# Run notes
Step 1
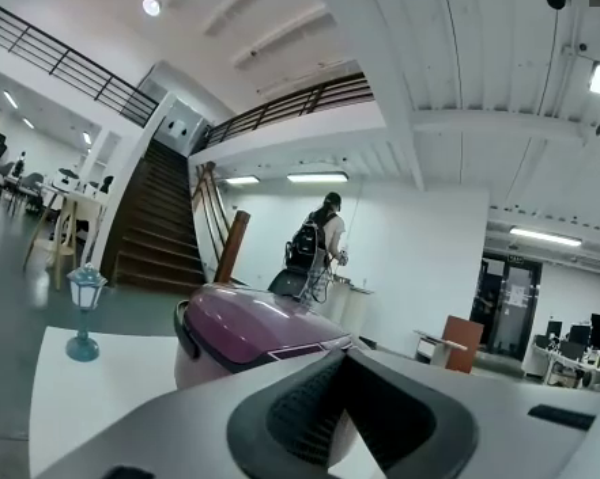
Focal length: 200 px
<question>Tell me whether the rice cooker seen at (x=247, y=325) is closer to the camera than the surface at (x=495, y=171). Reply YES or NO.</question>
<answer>YES</answer>
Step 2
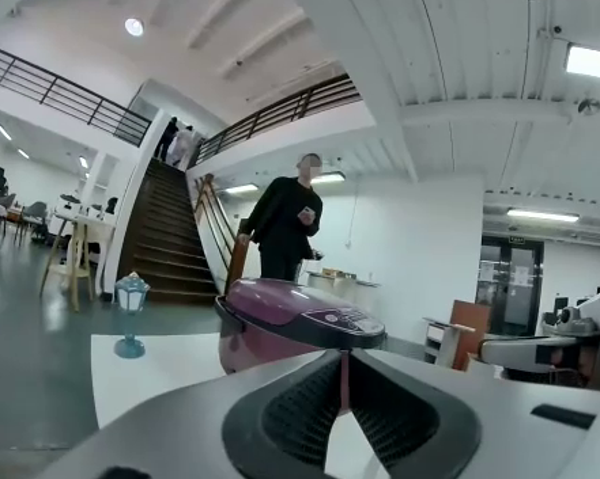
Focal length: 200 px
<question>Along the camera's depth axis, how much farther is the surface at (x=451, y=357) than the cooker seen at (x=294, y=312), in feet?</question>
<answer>4.6 feet</answer>
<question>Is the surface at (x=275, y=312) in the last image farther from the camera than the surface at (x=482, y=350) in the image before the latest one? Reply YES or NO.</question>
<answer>NO</answer>
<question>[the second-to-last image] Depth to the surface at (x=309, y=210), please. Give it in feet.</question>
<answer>12.7 feet</answer>
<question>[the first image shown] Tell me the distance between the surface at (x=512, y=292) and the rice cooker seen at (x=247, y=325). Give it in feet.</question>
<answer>19.2 feet</answer>
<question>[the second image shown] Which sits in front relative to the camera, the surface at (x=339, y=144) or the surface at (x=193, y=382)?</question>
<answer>the surface at (x=193, y=382)</answer>
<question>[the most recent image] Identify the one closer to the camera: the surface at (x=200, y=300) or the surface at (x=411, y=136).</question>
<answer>the surface at (x=411, y=136)</answer>
